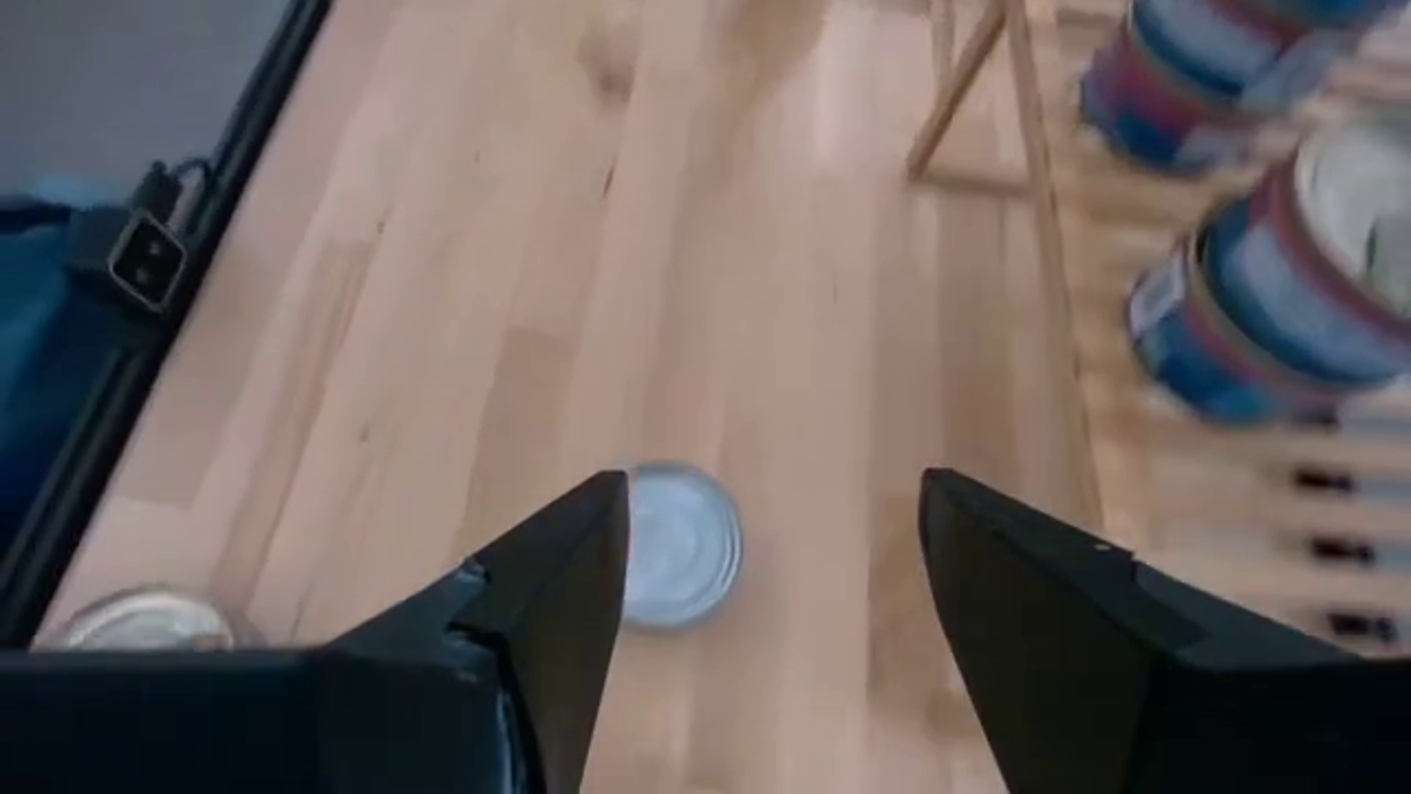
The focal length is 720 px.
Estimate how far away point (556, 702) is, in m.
0.075
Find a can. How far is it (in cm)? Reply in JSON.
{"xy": [1290, 232], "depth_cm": 23.5}
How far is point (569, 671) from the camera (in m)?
0.080
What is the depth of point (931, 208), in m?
0.529
